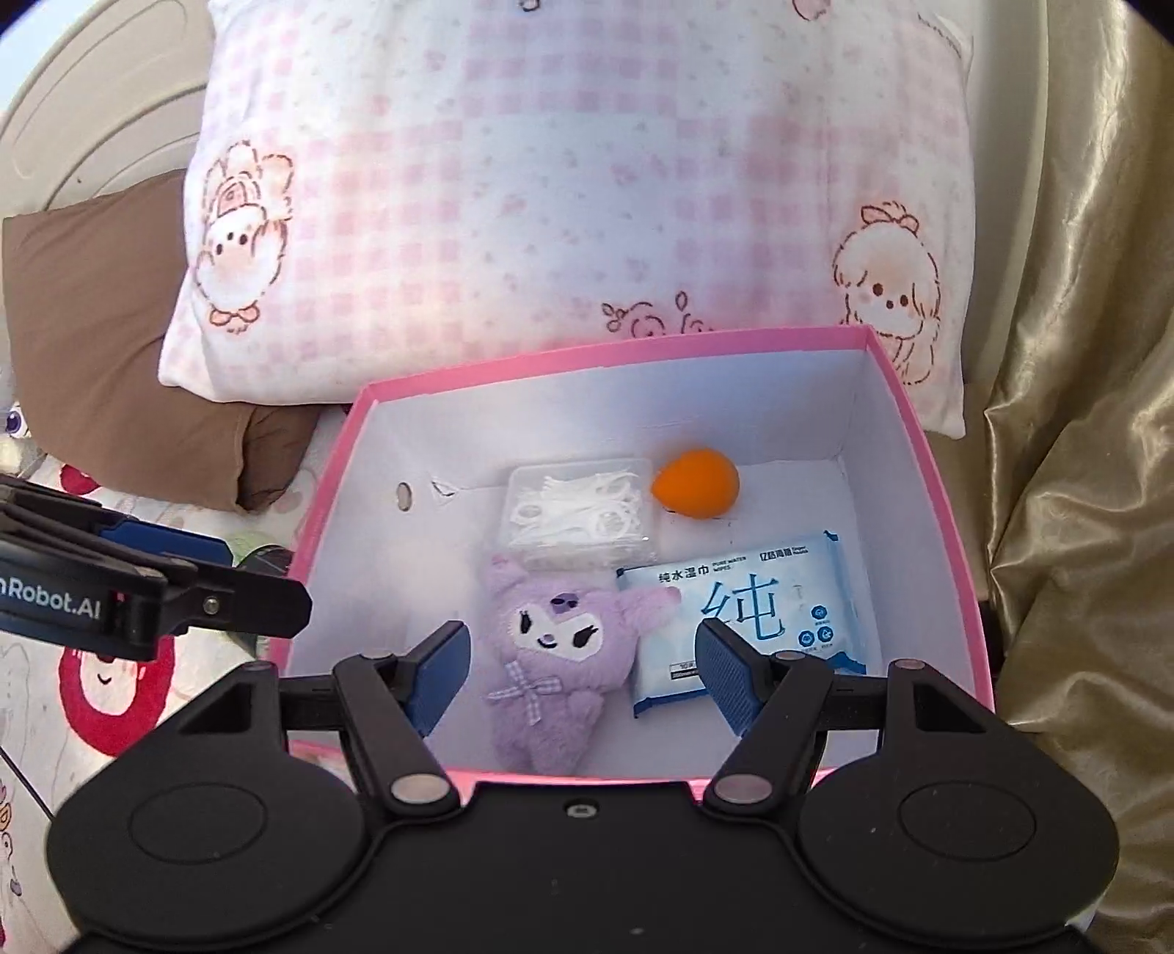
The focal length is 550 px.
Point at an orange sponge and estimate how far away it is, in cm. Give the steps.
Pixel: (695, 485)
Edge pixels: (659, 468), (737, 497)
Size in the image = √((737 - 659)² + (497 - 468)²) = 83 px
Physical size ≈ 4.6 cm
Depth = focal length · physical size / size in the image = 550 · 4.6 / 83 = 30.5 cm
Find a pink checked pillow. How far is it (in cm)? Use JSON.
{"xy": [588, 184], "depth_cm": 30.5}
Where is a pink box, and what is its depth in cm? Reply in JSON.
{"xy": [947, 514], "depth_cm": 17.4}
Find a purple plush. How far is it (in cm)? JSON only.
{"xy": [555, 661], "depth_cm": 25.2}
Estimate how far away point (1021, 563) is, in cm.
41.9
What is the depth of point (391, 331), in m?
0.342
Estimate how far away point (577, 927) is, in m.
0.038
